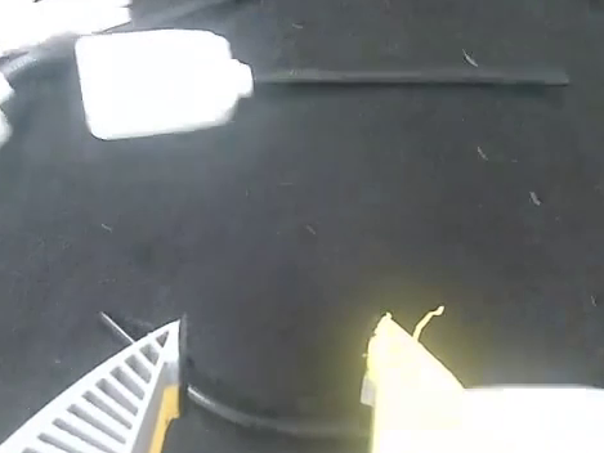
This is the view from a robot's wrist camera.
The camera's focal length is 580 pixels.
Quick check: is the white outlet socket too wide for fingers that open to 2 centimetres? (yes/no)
yes

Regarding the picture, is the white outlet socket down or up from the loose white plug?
down

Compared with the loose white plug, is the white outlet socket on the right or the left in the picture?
right

